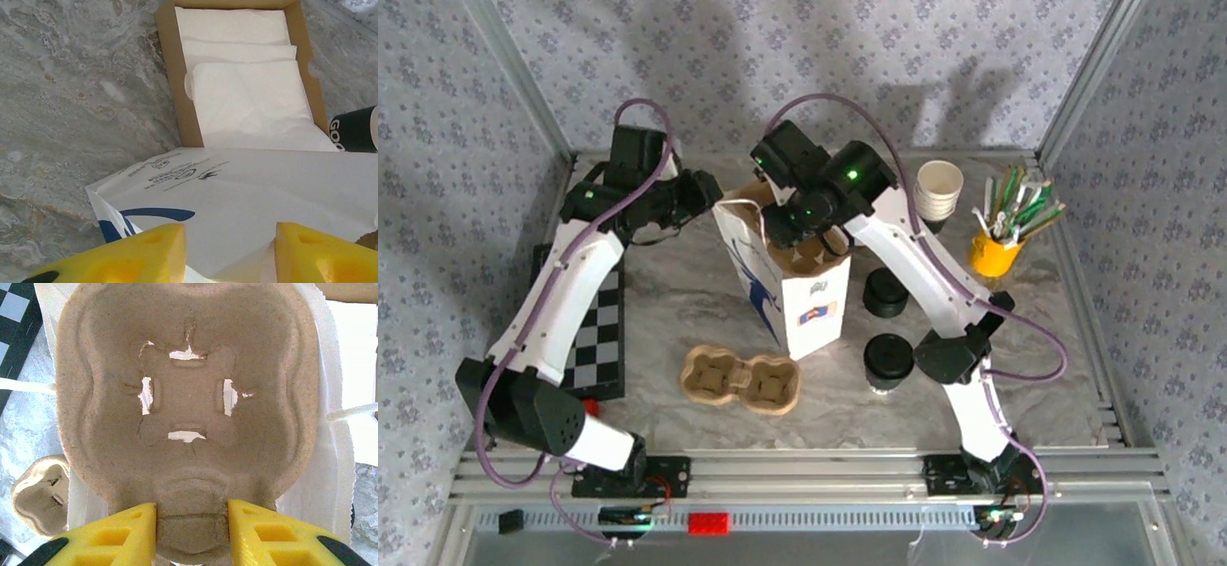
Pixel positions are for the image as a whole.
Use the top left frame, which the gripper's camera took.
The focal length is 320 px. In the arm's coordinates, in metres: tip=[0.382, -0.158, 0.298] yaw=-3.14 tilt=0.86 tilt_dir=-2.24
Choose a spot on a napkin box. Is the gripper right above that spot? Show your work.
Napkin box: at (242, 71)
Where the gripper would land: (64, 199)
Error right in the image ~ 0.197 m
Error up in the image ~ 0.163 m
Image right, in the arm's axes = (cos(yaw), sin(yaw)) = (cos(-3.14), sin(-3.14)) = (-1.000, -0.002)
Image up, in the arm's axes = (-sin(yaw), cos(yaw)) = (0.002, -1.000)
Move = error right * image right + error up * image up = 0.197 * (-1.000, -0.002) + 0.163 * (0.002, -1.000) = (-0.197, -0.163) m
Goal = tip + move = (0.382, -0.158) + (-0.197, -0.163) = (0.185, -0.321) m
Length of the move = sqrt((-0.197)**2 + (-0.163)**2) = 0.256 m
Lined up (within 0.02 m)? 0.256 >= 0.02, so no
